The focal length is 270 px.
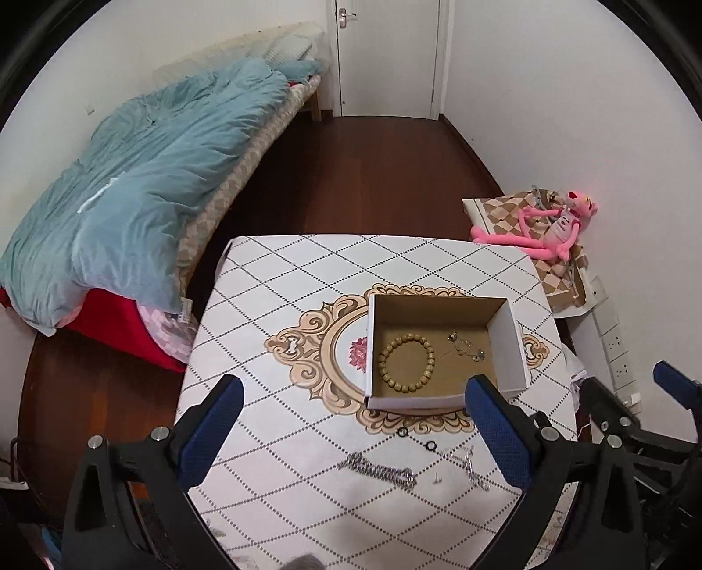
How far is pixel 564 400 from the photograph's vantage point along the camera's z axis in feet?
0.91

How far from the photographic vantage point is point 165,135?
0.63 meters

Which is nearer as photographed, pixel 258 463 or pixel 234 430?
pixel 258 463

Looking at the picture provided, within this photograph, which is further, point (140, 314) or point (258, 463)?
point (140, 314)

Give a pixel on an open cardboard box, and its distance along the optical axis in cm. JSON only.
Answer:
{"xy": [513, 351], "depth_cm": 27.3}

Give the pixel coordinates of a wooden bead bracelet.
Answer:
(405, 362)

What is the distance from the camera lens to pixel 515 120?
2.897 ft

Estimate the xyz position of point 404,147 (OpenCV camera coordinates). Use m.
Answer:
(0.344, -1.001, 1.572)

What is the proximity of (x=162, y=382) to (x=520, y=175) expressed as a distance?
167.9 centimetres

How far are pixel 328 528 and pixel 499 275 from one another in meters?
0.44

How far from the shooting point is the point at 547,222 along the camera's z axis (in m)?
0.74

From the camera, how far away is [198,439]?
0.07 metres

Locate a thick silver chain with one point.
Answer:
[381,468]

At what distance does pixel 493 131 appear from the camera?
111.6 centimetres

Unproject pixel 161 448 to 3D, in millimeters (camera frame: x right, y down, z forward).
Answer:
(-58, 45, 56)

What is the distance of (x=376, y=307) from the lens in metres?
0.32

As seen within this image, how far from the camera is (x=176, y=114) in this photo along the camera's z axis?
95.8 cm

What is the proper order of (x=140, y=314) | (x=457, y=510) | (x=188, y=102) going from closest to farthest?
(x=457, y=510), (x=140, y=314), (x=188, y=102)

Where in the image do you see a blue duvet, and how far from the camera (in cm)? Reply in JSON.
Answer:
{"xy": [145, 175], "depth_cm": 37.4}

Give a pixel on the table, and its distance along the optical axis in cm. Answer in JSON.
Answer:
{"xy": [284, 307], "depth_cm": 38.0}

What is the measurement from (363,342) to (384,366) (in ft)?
0.15

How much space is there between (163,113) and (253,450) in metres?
1.86

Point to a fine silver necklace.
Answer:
[470, 464]
